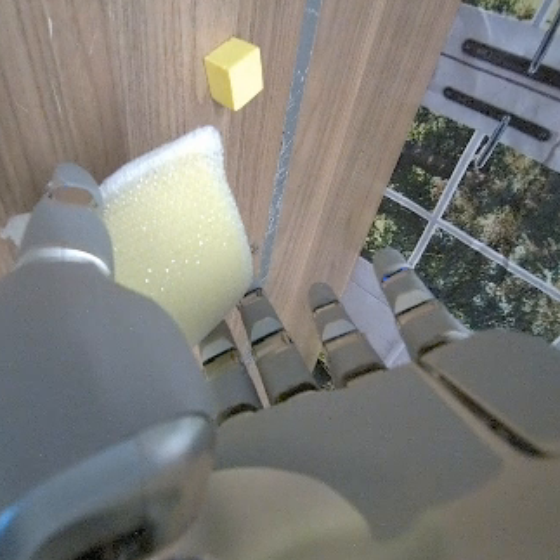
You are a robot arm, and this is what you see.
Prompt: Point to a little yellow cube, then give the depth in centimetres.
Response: (x=236, y=70), 22.9 cm

